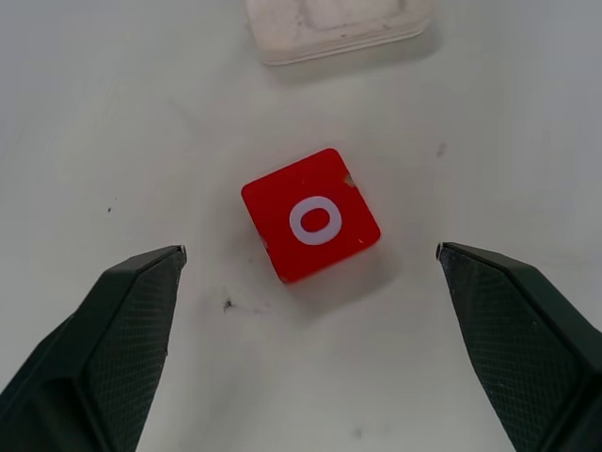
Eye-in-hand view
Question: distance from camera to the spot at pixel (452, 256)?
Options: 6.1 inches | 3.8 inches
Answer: 3.8 inches

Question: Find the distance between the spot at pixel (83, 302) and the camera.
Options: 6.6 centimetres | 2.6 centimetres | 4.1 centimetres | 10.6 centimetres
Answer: 6.6 centimetres

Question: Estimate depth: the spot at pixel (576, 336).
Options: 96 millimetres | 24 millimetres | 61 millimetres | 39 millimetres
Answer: 61 millimetres

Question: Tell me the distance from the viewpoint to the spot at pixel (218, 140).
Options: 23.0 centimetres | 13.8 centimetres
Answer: 13.8 centimetres

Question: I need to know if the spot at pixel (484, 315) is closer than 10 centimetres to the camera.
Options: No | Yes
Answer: Yes

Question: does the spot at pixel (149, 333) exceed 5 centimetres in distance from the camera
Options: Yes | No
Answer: Yes

